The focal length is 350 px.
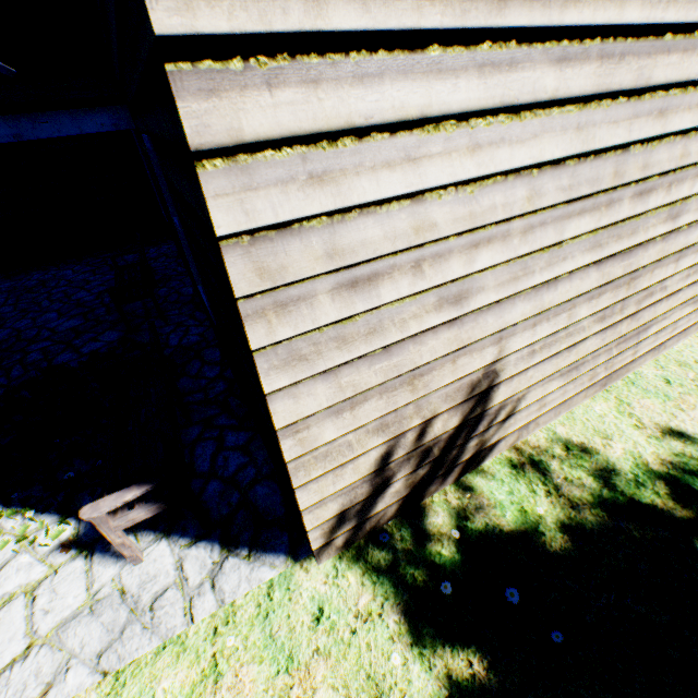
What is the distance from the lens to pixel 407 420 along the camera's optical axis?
7.04ft

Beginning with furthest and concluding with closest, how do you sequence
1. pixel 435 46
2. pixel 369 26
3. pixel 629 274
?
pixel 629 274 → pixel 435 46 → pixel 369 26

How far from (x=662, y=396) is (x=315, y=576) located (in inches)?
145

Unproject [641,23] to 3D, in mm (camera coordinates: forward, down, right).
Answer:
(1554, -1449, 1304)

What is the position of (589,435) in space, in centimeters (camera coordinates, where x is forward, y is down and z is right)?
(316, 79, 218)

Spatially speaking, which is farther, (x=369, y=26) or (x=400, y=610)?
(x=400, y=610)

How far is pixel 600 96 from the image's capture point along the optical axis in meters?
1.64

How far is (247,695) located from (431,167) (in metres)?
2.87

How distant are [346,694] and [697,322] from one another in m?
5.11

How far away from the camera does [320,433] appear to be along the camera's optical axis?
1.82 metres

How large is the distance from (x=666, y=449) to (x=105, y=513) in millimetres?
4368

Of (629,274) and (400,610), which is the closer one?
(400,610)

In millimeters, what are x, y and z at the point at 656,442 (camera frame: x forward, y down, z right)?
(3049, 815, 2682)

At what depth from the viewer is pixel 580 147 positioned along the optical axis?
68.6 inches

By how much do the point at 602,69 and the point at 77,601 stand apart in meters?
4.34

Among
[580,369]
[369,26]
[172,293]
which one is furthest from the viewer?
[172,293]

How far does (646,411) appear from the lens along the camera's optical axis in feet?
10.9

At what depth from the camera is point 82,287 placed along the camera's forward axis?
724cm

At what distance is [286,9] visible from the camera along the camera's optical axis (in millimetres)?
940

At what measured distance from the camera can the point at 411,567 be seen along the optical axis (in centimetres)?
241

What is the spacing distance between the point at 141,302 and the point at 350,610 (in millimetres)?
6147

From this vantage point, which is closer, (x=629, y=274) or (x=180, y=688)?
(x=180, y=688)

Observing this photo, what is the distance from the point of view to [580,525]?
2.54 m
